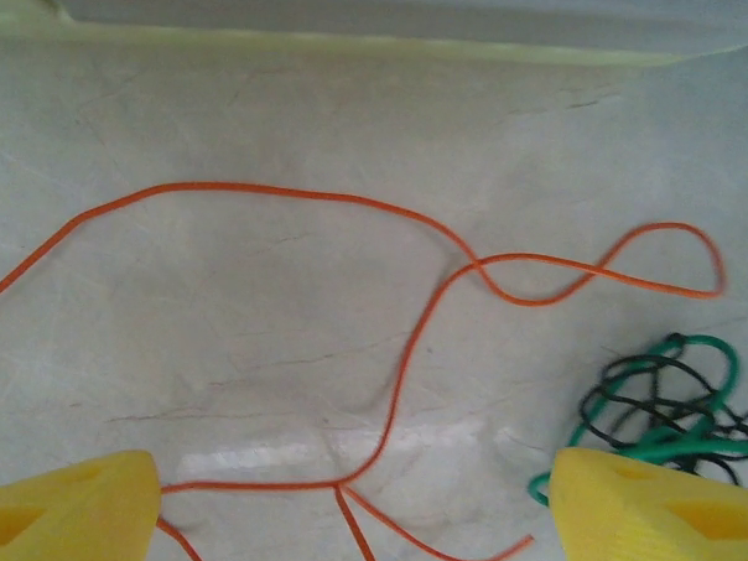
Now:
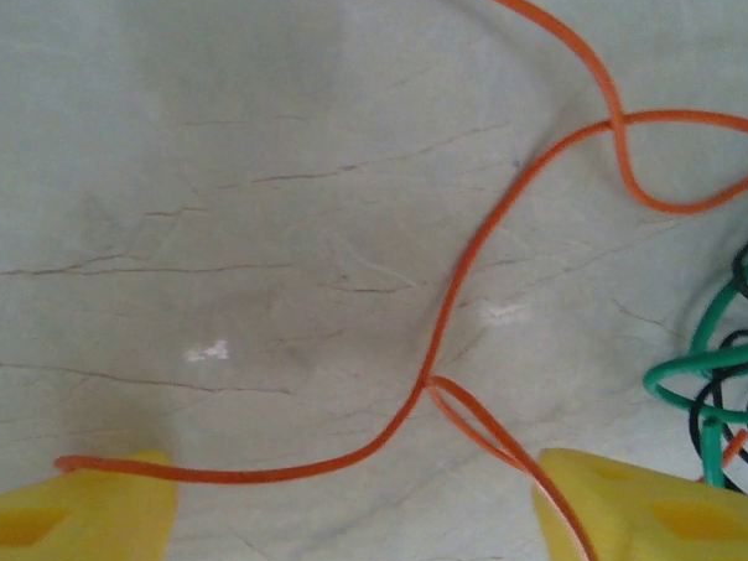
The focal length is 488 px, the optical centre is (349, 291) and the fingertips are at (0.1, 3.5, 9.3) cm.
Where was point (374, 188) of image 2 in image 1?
[343, 367]
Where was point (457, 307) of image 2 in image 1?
[397, 439]
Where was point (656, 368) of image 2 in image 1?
[537, 479]
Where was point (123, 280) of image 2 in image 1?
[190, 422]
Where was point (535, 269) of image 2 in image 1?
[450, 413]
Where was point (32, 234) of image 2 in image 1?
[141, 396]
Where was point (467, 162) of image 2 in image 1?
[399, 350]
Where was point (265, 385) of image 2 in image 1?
[273, 492]
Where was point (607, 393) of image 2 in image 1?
[512, 501]
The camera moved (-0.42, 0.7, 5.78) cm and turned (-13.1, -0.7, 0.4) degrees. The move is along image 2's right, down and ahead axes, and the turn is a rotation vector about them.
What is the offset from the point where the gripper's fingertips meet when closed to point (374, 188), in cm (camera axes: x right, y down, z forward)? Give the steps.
Same point in image 1: (343, 367)
Lens distortion: small
Corrected for the turn = (343, 367) rotated by (13.1, 0.7, -0.4) degrees = (349, 255)
Shift in y = 255 - 188 = 67 px
Pixels from centre = 255 - 291 = -36 px
Depth = (focal length * move down - pixels from centre * move ahead) / shift = (488 * 0.7 - (-36) * 5.78) / 67 = (341.6 - (-208.08)) / 67 = 549.68 / 67 = 8.2 cm
Right of the camera = (x - centre x) * depth / focal length = (374 - 349) * 8.2 / 488 = 0.4 cm
Down from the camera = (y - centre y) * depth / focal length = (188 - 291) * 8.2 / 488 = -1.7 cm
Offset = (right, down, depth) - fingertips = (0.4, -1.7, 8.2) - (0.1, 3.5, 9.3) = (0.3, -5.2, -1.1) cm
Between the fingers? no
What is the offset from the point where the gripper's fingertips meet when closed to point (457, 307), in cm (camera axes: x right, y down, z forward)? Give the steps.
Same point in image 1: (397, 439)
Lens distortion: small
Corrected for the turn = (397, 439) rotated by (13.1, 0.7, -0.4) degrees = (402, 323)
Shift in x = 402 - 457 = -55 px
Pixels from centre = 402 - 349 = 53 px
Depth = (focal length * move right - pixels from centre * move ahead) / shift = (488 * (-0.42) - 53 * 5.78) / (-55) = (-204.96 - 306.34) / (-55) = -511.3 / (-55) = 9.3 cm
Right of the camera = (x - centre x) * depth / focal length = (457 - 349) * 9.3 / 488 = 2.1 cm
Down from the camera = (y - centre y) * depth / focal length = (307 - 291) * 9.3 / 488 = 0.3 cm
Offset = (right, down, depth) - fingertips = (2.1, 0.3, 9.3) - (0.1, 3.5, 9.3) = (2.0, -3.2, 0.0) cm
Between the fingers? no
